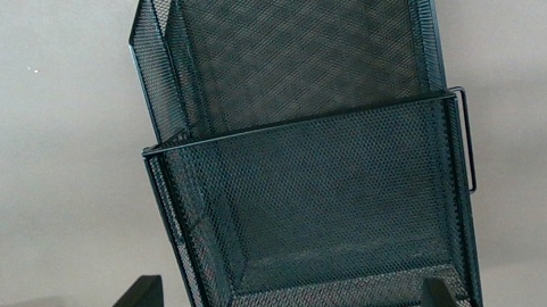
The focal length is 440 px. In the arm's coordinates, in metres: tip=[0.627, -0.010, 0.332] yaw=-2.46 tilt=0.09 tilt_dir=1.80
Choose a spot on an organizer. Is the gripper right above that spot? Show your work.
Organizer: pixel (308, 160)
Where the gripper would land: (325, 123)
Offset right in the image: about -0.018 m
Offset up in the image: about -0.042 m
Image right, in the arm's axes = (cos(yaw), sin(yaw)) = (cos(-2.46), sin(-2.46)) = (-0.777, -0.630)
Image up, in the arm's axes = (-sin(yaw), cos(yaw)) = (0.630, -0.777)
Move = offset right * image right + offset up * image up = -0.018 * (-0.777, -0.630) + (-0.042) * (0.630, -0.777) = (-0.012, 0.044) m
Goal = tip + move = (0.627, -0.010) + (-0.012, 0.044) = (0.615, 0.034) m
Length of the move = sqrt((-0.012)^2 + 0.044^2) = 0.046 m
Lined up (within 0.02 m)? 0.046 >= 0.02, so no
